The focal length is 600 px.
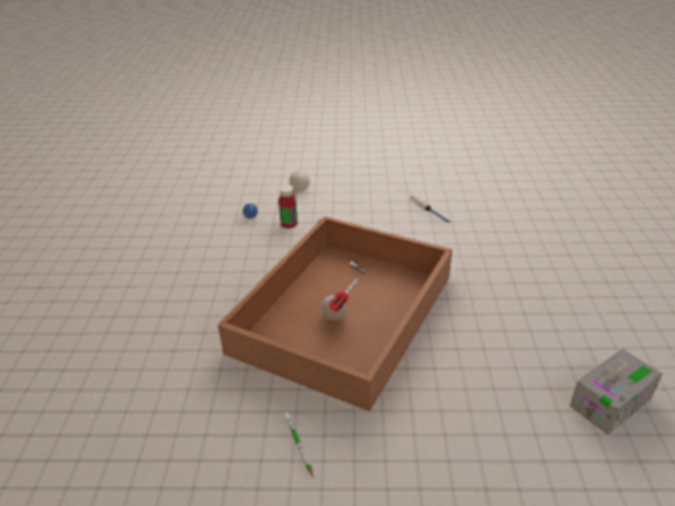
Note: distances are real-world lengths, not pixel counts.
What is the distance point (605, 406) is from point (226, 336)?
0.636 meters

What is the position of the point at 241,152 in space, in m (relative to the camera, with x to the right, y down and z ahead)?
(-0.285, -0.295, 1.783)

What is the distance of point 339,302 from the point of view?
112.2 centimetres

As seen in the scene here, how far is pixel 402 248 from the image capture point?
1.283 metres

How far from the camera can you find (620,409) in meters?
0.919

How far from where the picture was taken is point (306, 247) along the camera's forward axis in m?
1.288

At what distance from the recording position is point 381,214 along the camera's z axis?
4.890 ft

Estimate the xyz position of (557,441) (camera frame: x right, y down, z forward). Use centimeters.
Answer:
(34.5, 29.5, 94.0)

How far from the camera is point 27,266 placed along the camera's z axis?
1.349 meters

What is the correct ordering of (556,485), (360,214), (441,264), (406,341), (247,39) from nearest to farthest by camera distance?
(556,485) → (406,341) → (441,264) → (360,214) → (247,39)

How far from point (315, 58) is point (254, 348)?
5.555ft

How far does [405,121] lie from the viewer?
1.934m

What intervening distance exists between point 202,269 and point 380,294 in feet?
1.309

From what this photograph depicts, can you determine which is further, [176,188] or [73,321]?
[176,188]

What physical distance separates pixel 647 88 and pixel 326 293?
1.535 metres

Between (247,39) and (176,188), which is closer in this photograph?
(176,188)

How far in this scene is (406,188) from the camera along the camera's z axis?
1588 mm
